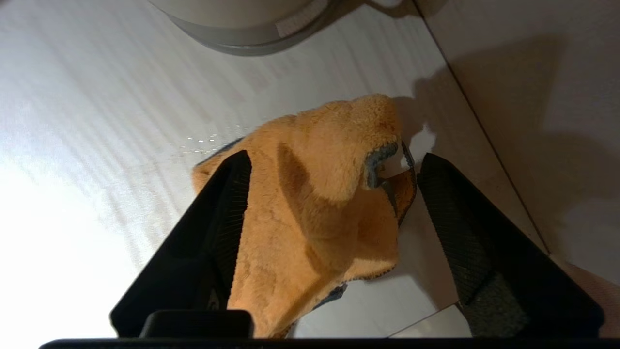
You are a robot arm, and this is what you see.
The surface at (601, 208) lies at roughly 148 mm from the camera.
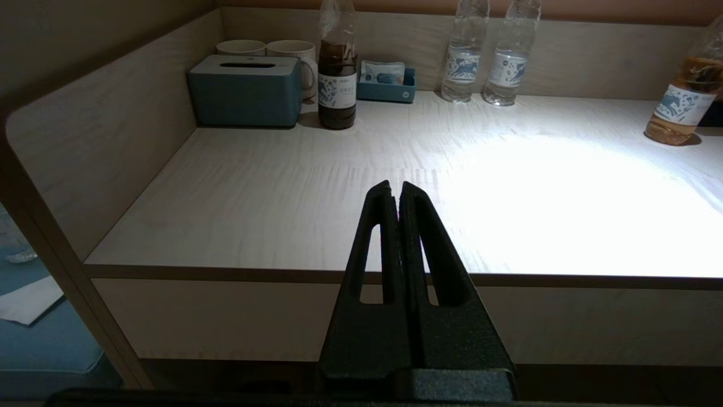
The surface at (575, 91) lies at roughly 806 mm from the camera.
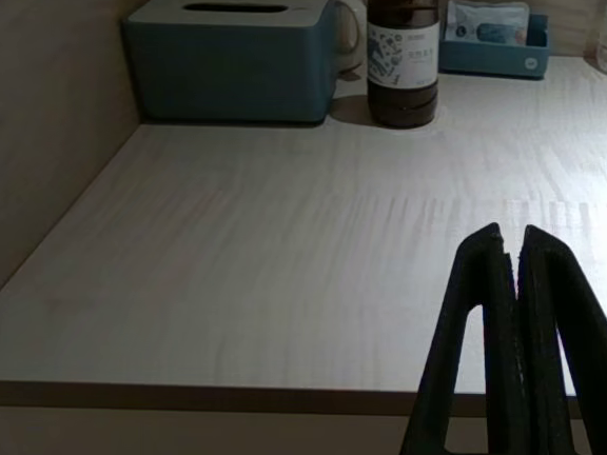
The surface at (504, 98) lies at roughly 680 mm from the camera.
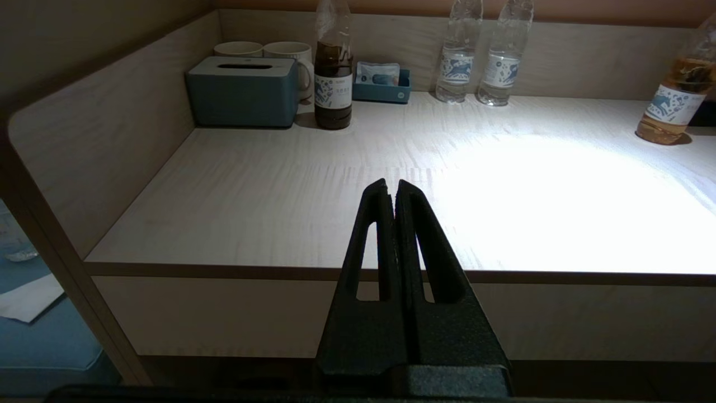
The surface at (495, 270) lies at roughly 382 mm from the camera.
